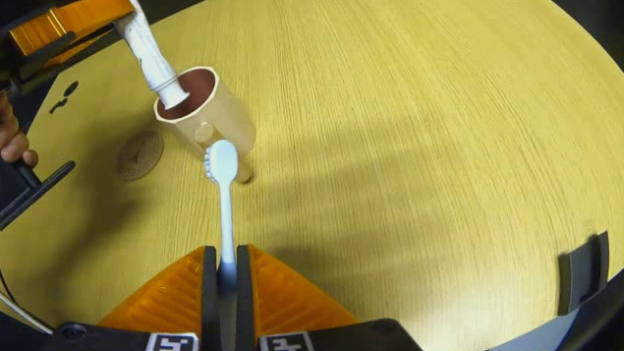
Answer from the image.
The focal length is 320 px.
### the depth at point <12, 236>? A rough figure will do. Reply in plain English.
In camera coordinates, point <12, 236> has a depth of 38 centimetres.

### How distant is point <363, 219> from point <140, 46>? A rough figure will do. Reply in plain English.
Straight-line distance, point <140, 46> to point <363, 219>: 26 centimetres.

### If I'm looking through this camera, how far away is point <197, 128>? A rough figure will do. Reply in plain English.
Measured from the camera, point <197, 128> is 26 centimetres away.

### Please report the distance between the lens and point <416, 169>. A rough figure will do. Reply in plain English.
Point <416, 169> is at a depth of 27 centimetres.

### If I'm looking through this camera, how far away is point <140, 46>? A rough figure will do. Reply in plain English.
From where the picture was taken, point <140, 46> is about 22 centimetres away.

